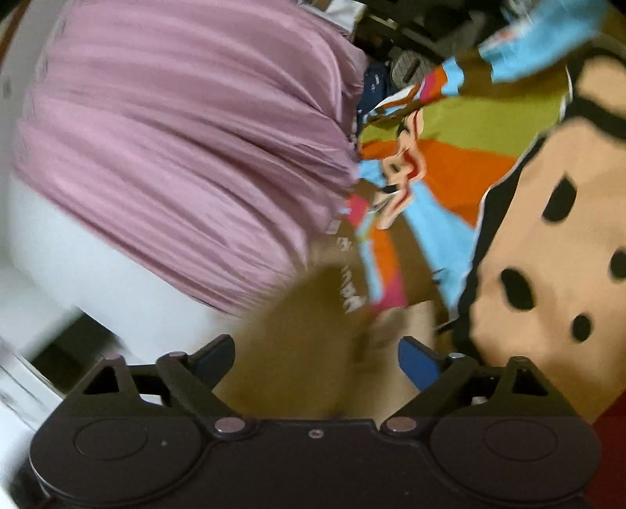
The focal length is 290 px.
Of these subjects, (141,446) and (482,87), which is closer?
(141,446)

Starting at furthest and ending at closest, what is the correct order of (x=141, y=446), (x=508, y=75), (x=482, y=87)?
(x=482, y=87), (x=508, y=75), (x=141, y=446)

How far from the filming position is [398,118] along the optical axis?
658 millimetres

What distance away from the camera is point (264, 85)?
1.154 m

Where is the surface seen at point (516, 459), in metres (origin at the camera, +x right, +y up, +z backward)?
(0.039, -0.037, -0.037)

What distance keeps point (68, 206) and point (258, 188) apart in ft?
4.326

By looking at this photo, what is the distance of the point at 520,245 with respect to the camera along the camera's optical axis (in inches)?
6.85

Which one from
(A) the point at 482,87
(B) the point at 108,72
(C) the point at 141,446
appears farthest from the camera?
(B) the point at 108,72

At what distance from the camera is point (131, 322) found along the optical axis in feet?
5.838

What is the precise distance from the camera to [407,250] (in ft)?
1.516

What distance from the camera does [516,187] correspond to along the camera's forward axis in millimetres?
199

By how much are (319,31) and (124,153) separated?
1165mm

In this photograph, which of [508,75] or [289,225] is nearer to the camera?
[508,75]

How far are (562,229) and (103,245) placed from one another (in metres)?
2.111

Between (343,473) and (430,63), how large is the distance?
46.67 inches

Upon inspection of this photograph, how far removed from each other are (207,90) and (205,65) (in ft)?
0.458

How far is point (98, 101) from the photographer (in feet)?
3.541

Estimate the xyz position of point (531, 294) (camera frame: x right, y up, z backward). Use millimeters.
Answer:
(137, -16, -148)

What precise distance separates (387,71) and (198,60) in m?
0.930

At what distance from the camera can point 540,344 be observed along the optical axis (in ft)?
0.423

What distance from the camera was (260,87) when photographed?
115.4 centimetres

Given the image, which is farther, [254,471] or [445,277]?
[445,277]

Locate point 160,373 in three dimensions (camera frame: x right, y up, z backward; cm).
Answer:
(-4.7, -3.1, -7.5)
